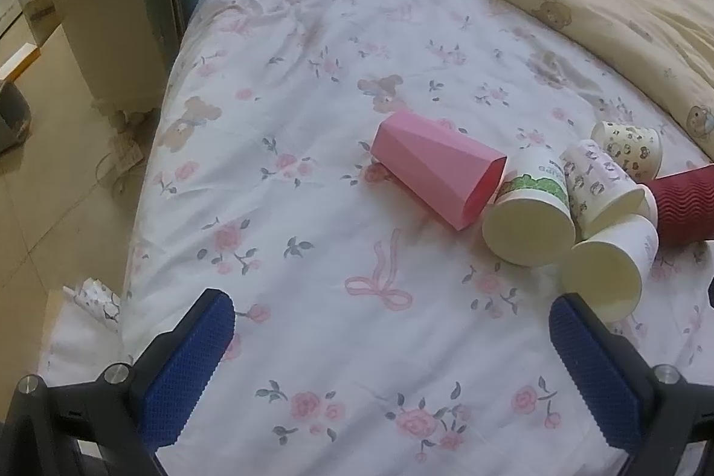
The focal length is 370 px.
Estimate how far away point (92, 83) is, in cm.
69.3
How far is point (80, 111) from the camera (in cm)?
89.4
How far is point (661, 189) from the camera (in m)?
0.286
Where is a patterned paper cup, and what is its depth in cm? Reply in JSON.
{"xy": [527, 226], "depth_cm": 25.7}
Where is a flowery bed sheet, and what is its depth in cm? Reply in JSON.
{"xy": [393, 392], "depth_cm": 20.7}
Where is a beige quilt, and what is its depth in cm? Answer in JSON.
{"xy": [652, 16], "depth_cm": 52.8}
